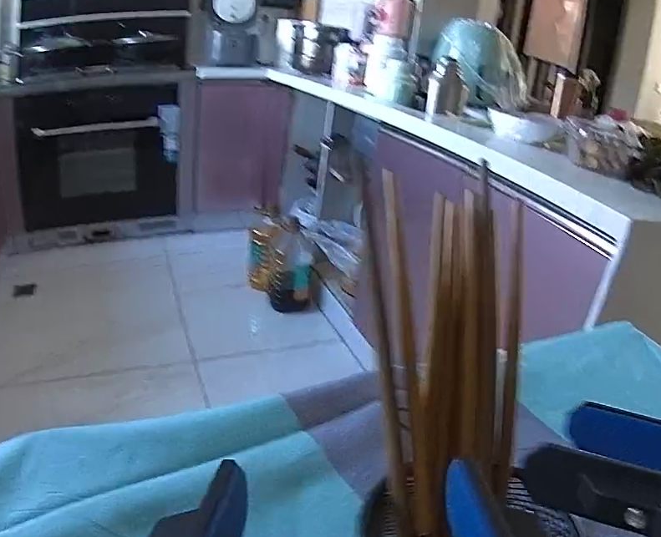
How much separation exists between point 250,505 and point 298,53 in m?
2.078

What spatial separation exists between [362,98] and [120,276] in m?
1.222

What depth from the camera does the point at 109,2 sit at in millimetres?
2151

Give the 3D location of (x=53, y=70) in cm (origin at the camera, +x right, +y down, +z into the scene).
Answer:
(-125.6, -94.6, 198.9)

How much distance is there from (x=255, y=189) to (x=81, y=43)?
1134mm

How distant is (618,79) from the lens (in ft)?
12.707

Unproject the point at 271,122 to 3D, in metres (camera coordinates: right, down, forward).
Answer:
(-0.278, -0.692, 2.347)

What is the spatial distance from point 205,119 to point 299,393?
208.9cm

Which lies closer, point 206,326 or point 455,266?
point 455,266

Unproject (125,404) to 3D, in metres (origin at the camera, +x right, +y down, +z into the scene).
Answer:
(-0.588, 0.373, 1.349)

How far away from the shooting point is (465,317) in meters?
0.202

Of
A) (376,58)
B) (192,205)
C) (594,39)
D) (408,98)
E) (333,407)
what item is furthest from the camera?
(594,39)

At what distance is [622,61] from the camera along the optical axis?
3.800m

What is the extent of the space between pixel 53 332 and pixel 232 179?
1.144 meters

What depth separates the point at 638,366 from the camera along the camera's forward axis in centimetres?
45.2

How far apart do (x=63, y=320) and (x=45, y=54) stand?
125.6cm

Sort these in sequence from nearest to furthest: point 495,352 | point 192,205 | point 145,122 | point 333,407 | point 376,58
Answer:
point 495,352 < point 333,407 < point 376,58 < point 145,122 < point 192,205

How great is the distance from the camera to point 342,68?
1894mm

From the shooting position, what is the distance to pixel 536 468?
13.2 cm

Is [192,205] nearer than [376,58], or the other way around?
[376,58]

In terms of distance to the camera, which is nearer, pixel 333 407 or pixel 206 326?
pixel 333 407

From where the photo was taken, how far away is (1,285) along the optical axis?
6.057ft

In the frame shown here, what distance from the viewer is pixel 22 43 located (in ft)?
6.665
